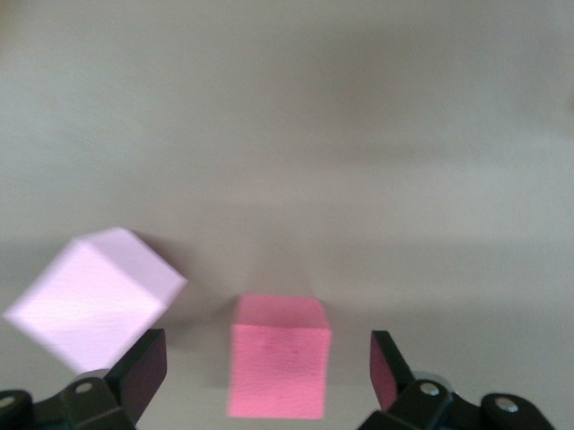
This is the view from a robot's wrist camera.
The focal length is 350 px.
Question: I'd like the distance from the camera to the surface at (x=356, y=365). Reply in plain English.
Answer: Close to 273mm.

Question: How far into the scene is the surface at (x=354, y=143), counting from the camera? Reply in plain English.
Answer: 257mm or so.

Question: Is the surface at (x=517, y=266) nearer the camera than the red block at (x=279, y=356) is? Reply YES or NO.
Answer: NO.

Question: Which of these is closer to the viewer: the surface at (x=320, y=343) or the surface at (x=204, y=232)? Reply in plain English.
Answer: Pretty sure it's the surface at (x=320, y=343).

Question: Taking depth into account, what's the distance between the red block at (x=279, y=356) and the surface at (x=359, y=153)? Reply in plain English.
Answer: About 152mm, straight-line.

